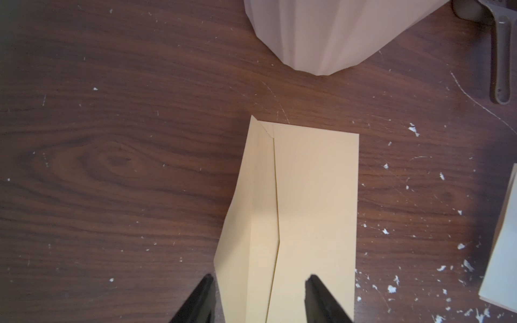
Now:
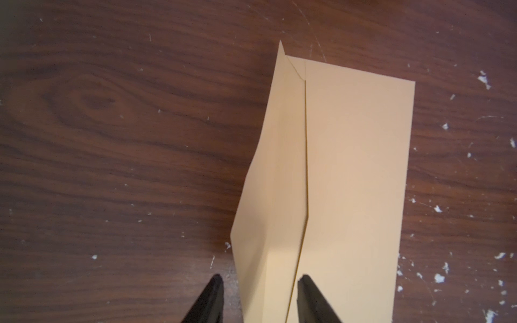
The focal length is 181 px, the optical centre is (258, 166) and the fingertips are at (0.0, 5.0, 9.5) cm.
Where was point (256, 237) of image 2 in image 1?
[238, 259]
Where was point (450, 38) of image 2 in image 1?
[383, 100]
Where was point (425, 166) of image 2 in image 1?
[372, 198]
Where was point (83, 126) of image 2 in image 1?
[107, 179]
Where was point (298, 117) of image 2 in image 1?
[269, 165]
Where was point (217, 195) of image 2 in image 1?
[207, 227]
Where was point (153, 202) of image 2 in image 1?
[158, 235]
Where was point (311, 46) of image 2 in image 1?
[277, 112]
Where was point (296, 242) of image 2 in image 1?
[270, 262]
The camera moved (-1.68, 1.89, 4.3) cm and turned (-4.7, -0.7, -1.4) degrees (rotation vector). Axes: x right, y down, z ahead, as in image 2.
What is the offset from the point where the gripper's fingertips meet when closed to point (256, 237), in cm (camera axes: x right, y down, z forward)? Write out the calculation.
Match in image 1: (238, 259)
Lens distortion: small
Corrected for the turn = (238, 259) rotated by (4.7, 0.7, 1.4) degrees = (239, 240)
Disparity in x = 239 - 256 = -17 px
Pixels from centre = 239 - 258 = -19 px
Depth = (focal length · move right - pixels from centre · move ahead) / disparity = (181 · (-1.68) - (-19) · 4.3) / (-17) = (-304.08 - (-81.7)) / (-17) = -222.38 / (-17) = 13.1 cm
Right of the camera ≈ -0.1 cm
Down from the camera ≈ 4.8 cm
Offset = (right, down, depth) - fingertips = (-0.1, 4.8, 13.1) - (0.0, 5.0, 9.5) = (-0.1, -0.2, 3.6) cm
Would the fingertips close on that exact spot? no
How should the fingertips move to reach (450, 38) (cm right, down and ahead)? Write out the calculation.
Match in image 1: (383, 100)
Lens distortion: small
Corrected for the turn = (383, 100) rotated by (4.7, 0.7, 1.4) degrees = (392, 85)
Disparity in x = 392 - 450 = -58 px
Pixels from centre = 392 - 258 = 134 px
Depth = (focal length · move right - pixels from centre · move ahead) / disparity = (181 · (-1.68) - 134 · 4.3) / (-58) = (-304.08 - 576.2) / (-58) = -880.28 / (-58) = 15.2 cm
Right of the camera ≈ 16.1 cm
Down from the camera ≈ -10.2 cm
Offset = (right, down, depth) - fingertips = (16.1, -10.2, 15.2) - (0.0, 5.0, 9.5) = (16.1, -15.2, 5.7) cm
Would the fingertips close on that exact spot? no
